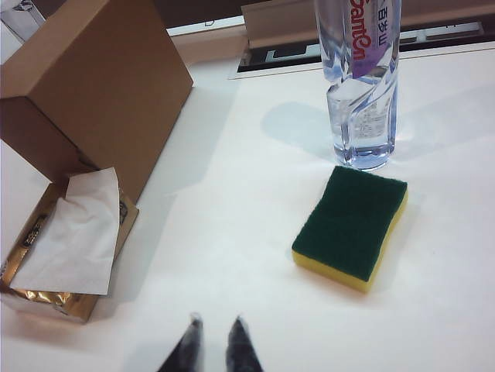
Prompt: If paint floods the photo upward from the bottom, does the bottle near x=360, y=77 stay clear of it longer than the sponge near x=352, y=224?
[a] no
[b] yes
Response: [b] yes

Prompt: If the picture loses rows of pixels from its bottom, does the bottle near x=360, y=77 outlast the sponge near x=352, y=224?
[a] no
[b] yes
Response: [b] yes

